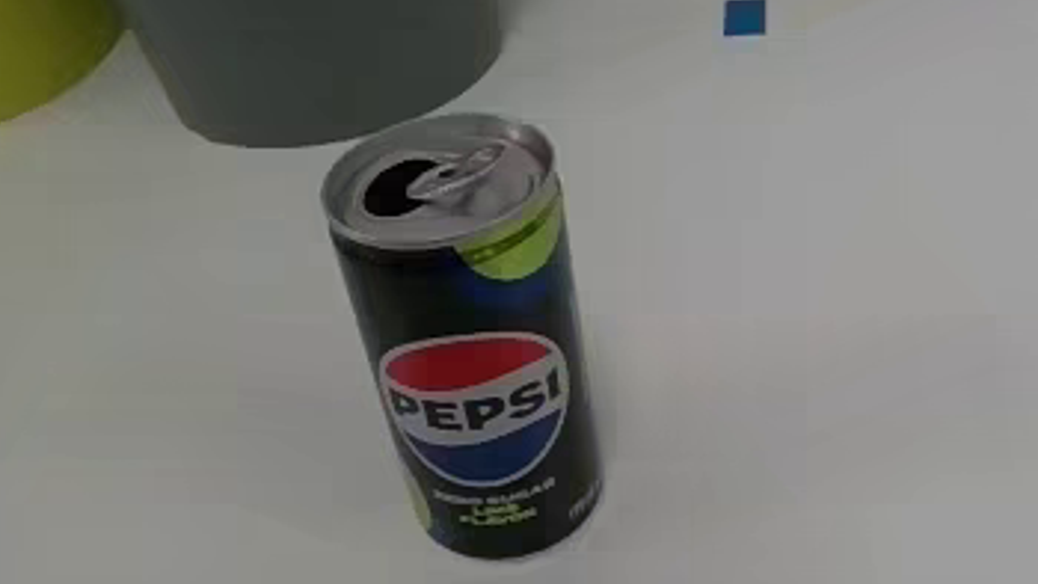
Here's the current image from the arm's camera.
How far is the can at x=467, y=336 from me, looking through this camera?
Around 0.251m

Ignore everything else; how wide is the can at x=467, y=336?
Around 0.049m

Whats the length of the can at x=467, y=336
Around 0.113m

